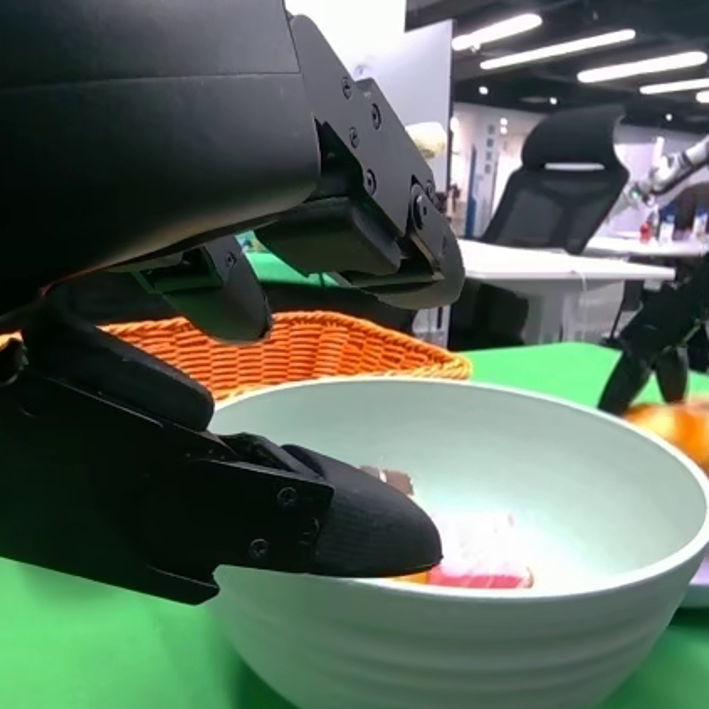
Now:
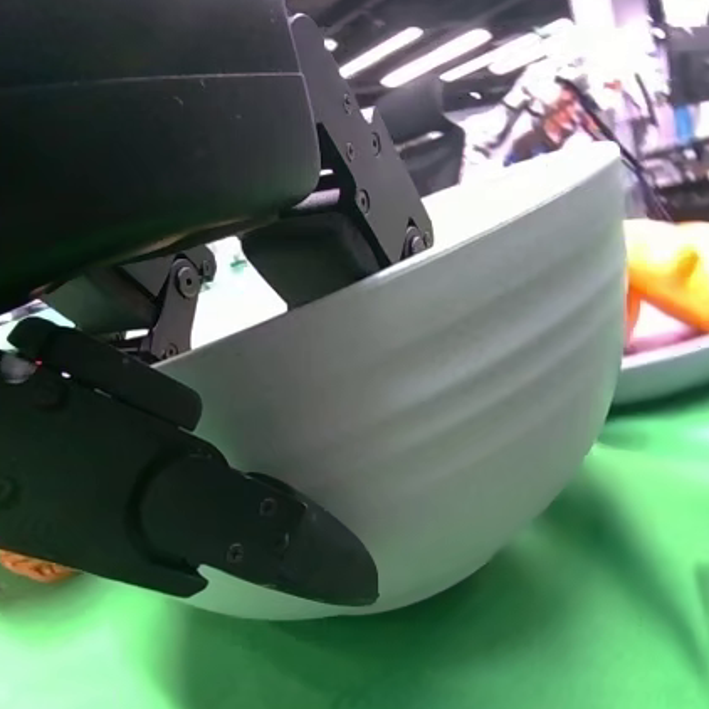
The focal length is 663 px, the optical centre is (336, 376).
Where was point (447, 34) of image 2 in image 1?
[663, 46]
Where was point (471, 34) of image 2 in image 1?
[688, 54]
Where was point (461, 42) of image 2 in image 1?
[674, 59]
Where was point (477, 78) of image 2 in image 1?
[680, 100]
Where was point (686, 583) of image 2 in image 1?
out of view
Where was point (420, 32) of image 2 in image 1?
[634, 36]
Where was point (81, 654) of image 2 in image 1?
[73, 633]
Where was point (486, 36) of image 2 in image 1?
[704, 59]
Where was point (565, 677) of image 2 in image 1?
out of view
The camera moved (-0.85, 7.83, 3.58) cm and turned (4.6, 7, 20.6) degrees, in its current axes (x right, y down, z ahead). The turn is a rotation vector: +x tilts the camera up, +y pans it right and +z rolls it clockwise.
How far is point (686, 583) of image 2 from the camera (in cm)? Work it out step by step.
Same point in image 1: out of view, so can't triangulate
Depth ≈ 16.7 cm
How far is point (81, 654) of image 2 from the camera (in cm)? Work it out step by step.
Same point in image 1: (73, 633)
Lens distortion: small
Corrected for the turn = (73, 633) rotated by (-4.6, -7, -20.6) degrees = (93, 810)
Disparity in y = 810 - 654 = 156 px
Pixels from centre = 810 - 376 = 434 px
Depth = (focal length · move down - pixels from centre · move ahead) / disparity = (663 · 7.83 - 434 · 3.58) / 156 = (5191.29 - 1553.72) / 156 = 3637.57 / 156 = 23.3 cm
